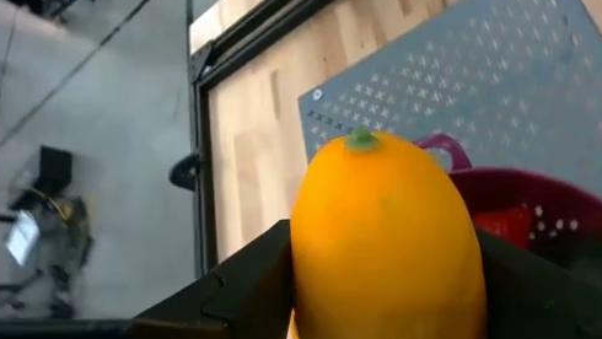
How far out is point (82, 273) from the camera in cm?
269.4

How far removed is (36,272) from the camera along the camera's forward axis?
309.4 centimetres

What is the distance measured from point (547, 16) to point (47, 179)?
12.074 feet

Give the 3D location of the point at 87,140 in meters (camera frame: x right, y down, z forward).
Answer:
(-1.637, -0.224, 3.244)

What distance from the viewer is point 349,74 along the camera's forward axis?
329 mm

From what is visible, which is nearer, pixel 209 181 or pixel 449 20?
pixel 449 20

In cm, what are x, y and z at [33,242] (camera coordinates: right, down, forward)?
(-197.1, 54.4, 314.5)

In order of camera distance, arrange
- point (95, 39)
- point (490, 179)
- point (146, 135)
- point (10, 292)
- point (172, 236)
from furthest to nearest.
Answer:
point (95, 39) > point (10, 292) > point (146, 135) > point (172, 236) > point (490, 179)

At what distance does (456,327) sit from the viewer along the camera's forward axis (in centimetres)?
7.7

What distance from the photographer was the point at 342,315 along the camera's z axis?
0.080 metres

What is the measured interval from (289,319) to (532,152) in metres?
0.193

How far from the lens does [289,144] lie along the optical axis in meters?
0.548

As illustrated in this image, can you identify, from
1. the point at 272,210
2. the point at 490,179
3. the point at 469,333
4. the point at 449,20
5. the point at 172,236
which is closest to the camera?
the point at 469,333

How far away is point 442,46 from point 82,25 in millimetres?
4573

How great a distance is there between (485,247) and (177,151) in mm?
2437

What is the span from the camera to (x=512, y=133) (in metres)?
0.231

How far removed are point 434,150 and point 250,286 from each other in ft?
0.449

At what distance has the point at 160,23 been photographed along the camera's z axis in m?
3.031

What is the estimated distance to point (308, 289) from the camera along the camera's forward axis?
0.279 ft

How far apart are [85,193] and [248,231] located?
285.0cm

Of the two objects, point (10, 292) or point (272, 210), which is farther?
point (10, 292)

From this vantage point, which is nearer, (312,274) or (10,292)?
(312,274)

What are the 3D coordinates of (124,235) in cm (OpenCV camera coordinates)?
(-105.4, 39.7, 250.9)
